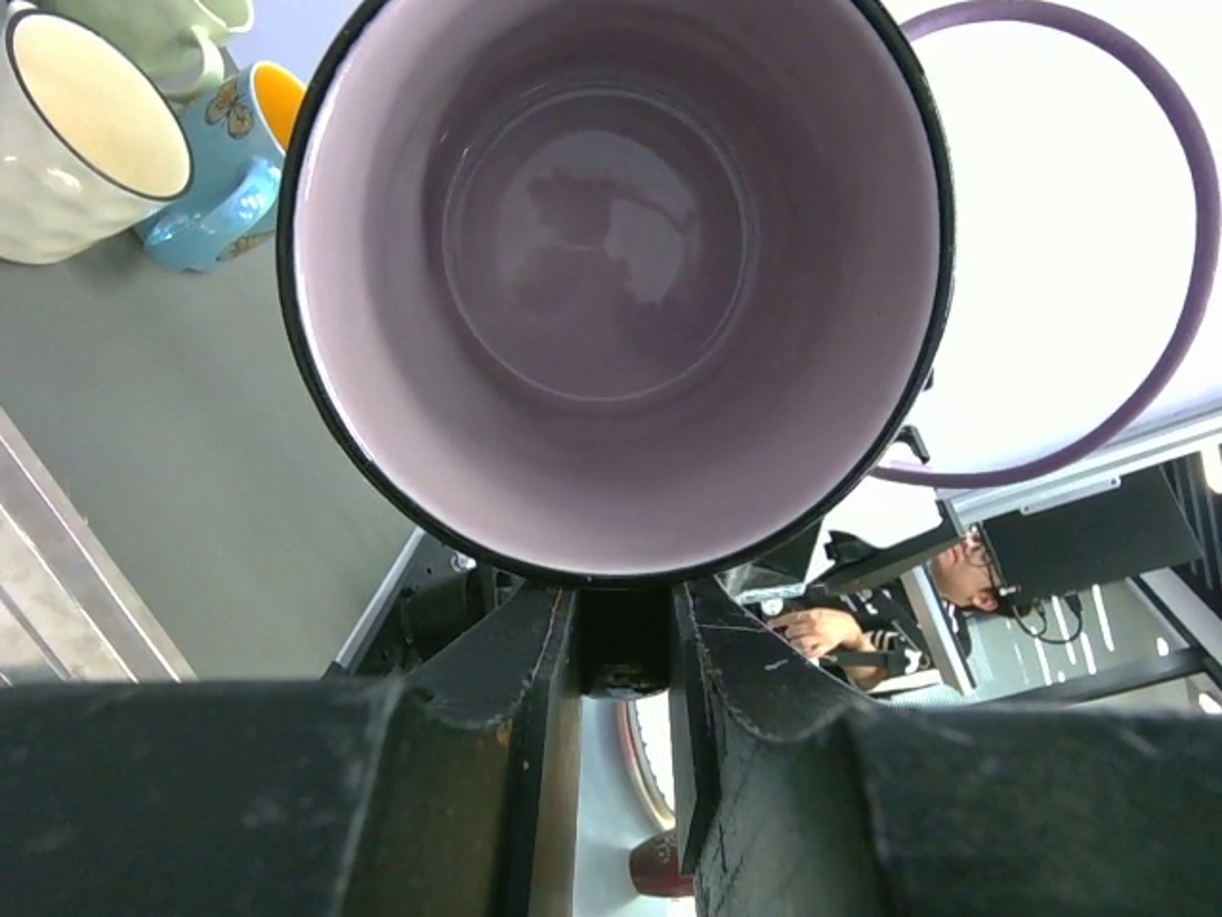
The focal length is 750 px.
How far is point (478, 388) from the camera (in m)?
0.130
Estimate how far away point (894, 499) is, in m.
0.483
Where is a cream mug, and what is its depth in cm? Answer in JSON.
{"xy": [104, 182], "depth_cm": 32.8}
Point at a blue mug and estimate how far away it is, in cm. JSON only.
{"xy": [239, 128], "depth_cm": 40.8}
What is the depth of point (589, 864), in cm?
66.7
